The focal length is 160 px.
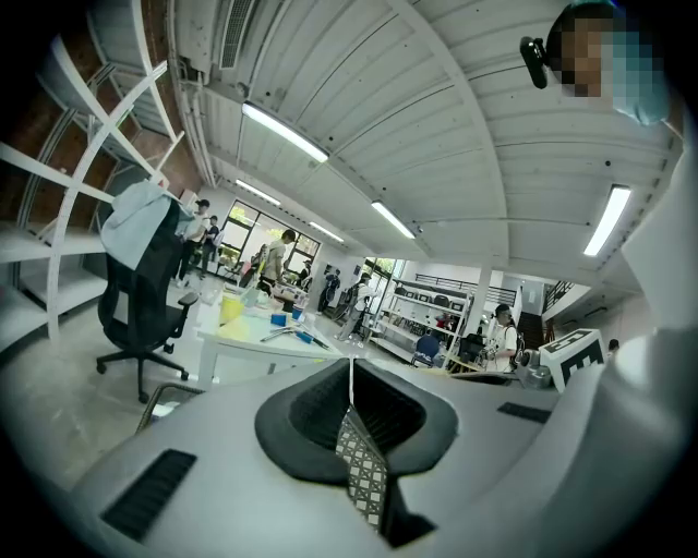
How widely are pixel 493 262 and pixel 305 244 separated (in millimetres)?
4742

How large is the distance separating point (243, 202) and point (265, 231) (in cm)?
109.0

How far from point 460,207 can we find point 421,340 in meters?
2.41

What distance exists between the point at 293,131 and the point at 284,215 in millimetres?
3433

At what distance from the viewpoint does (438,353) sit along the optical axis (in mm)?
2693

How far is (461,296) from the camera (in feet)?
9.79

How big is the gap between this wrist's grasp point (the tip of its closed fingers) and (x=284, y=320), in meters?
0.77

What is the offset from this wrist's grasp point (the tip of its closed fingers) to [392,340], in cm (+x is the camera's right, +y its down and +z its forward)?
(115.0, 164.0, 413.2)

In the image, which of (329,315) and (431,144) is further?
(329,315)

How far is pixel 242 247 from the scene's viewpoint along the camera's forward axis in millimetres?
4308

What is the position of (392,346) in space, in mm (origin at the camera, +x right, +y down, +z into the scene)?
(1062, 1689, 3865)

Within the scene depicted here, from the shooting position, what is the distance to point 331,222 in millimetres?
4350

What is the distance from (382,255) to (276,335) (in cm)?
440.7

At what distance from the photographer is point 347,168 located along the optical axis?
229.4 centimetres

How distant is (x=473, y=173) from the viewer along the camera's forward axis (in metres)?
1.53

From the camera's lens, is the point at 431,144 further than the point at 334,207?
No

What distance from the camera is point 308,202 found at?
3.85m

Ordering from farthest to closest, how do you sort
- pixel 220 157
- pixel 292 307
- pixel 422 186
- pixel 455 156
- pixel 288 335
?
pixel 220 157
pixel 422 186
pixel 455 156
pixel 292 307
pixel 288 335

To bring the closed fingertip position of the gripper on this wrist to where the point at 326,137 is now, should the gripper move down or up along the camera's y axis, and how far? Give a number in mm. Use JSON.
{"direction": "up", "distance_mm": 2006}

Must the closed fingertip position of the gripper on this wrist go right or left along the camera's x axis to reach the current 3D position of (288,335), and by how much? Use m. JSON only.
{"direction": "left", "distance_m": 0.294}

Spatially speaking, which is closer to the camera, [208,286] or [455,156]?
[455,156]

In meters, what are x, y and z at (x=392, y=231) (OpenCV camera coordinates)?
(1.059, -1.168, 3.938)

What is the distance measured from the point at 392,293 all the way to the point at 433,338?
5.518ft

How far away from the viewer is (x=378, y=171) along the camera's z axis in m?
2.23

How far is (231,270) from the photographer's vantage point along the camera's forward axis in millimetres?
4224

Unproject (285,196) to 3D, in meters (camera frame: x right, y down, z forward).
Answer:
(-1.620, -2.070, 3.756)

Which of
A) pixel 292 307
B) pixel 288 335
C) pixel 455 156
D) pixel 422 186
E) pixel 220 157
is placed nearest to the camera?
pixel 288 335
